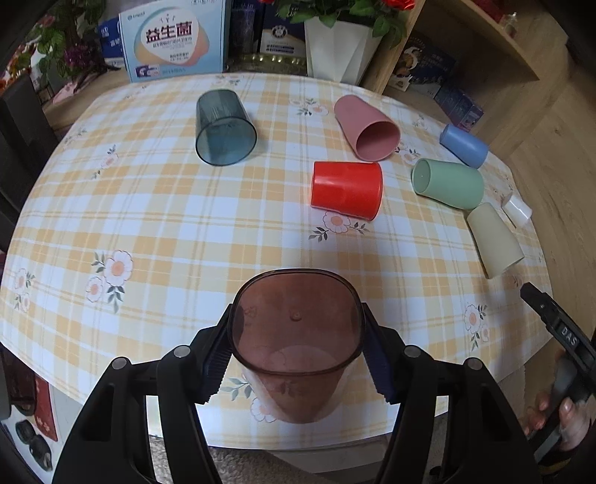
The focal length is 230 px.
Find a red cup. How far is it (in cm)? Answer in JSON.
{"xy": [344, 187], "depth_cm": 21.0}
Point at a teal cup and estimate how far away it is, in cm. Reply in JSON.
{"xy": [454, 184], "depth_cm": 25.6}
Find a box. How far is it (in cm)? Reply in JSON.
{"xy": [460, 108], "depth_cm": 49.7}
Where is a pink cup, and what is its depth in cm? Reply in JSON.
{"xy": [373, 136], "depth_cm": 31.0}
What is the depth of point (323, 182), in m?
0.212
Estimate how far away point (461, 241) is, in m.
0.281
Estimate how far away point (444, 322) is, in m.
0.221
